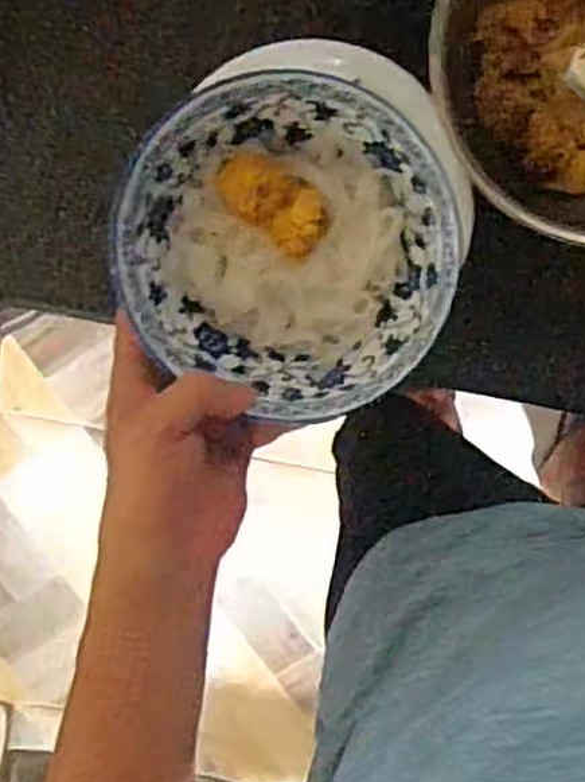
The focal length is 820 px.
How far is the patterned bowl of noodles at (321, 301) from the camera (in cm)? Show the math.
Opposite edges: (109, 239), (469, 242)
True size ~ 18.9 cm
Size in the image = sqrt((469 - 109)**2 + (242 - 239)**2) = 360 px
Depth = focal length * true size / size in the image = 820 * 18.9 / 360 = 43.0 cm
